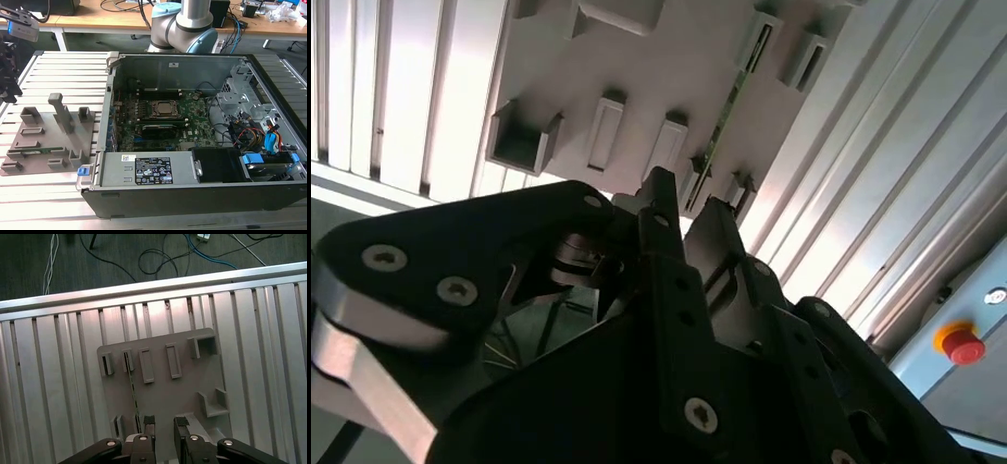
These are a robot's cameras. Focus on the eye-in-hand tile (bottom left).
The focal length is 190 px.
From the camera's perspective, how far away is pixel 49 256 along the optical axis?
116.9 centimetres

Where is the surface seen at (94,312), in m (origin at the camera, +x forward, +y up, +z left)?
(0.339, 0.071, 0.103)

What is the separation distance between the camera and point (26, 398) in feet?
1.097

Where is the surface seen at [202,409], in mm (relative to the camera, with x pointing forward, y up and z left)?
(319, -98, -84)

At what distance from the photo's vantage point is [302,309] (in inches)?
13.49

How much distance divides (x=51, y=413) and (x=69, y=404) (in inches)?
1.37

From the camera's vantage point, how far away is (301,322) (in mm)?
344

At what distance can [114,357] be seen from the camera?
328mm

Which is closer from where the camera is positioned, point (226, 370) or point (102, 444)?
point (102, 444)

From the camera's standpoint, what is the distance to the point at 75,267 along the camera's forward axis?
1167 millimetres

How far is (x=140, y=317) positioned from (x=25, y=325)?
0.678 ft

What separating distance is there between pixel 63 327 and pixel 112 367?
0.116m

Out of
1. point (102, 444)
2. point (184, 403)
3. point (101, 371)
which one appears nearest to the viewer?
point (102, 444)

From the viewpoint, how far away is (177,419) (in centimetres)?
14.7

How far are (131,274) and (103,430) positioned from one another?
3.404ft

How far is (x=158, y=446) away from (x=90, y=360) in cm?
19.4

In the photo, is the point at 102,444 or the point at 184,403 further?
the point at 184,403

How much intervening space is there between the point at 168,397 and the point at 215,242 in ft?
3.907

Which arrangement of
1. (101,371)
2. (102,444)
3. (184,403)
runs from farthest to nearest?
(184,403), (101,371), (102,444)

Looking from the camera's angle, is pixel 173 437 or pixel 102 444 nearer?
pixel 102 444

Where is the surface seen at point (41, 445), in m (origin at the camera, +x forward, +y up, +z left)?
(0.334, -0.167, 0.198)

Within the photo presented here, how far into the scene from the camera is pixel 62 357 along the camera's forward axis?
1.113ft

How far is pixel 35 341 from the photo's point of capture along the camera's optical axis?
1.109 ft
